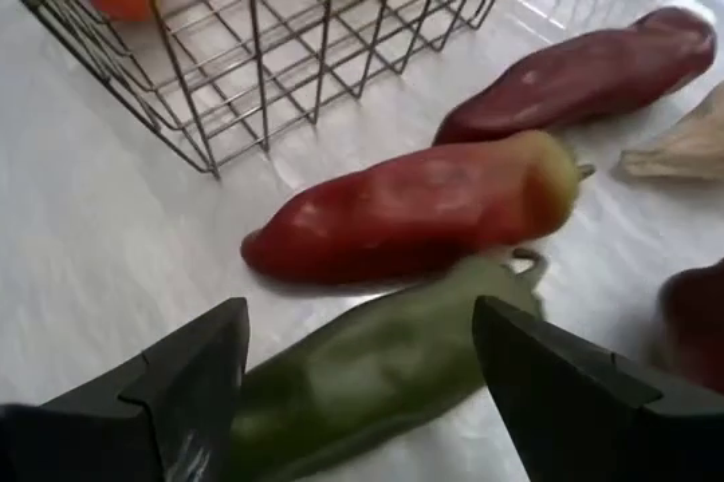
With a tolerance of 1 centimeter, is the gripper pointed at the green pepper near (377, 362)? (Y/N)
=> N
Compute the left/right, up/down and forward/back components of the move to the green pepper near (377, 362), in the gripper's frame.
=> 0.8 cm to the right, 2.3 cm down and 1.3 cm forward
